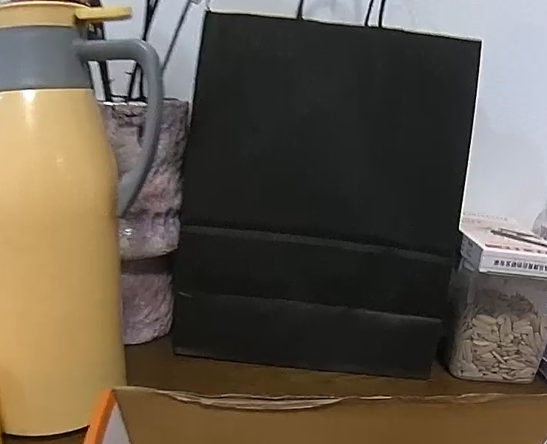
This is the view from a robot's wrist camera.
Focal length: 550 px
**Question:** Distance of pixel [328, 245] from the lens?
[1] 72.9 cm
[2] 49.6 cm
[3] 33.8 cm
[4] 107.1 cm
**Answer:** [2]

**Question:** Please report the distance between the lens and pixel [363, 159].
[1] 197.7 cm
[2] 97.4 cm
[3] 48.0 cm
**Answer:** [3]

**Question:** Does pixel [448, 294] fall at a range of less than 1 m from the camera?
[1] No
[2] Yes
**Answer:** [2]

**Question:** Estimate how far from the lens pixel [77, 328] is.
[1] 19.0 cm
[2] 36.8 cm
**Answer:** [2]

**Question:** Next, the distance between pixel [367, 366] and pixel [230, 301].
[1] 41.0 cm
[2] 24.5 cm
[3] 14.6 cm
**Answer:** [3]

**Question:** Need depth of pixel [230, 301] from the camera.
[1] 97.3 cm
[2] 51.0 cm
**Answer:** [2]

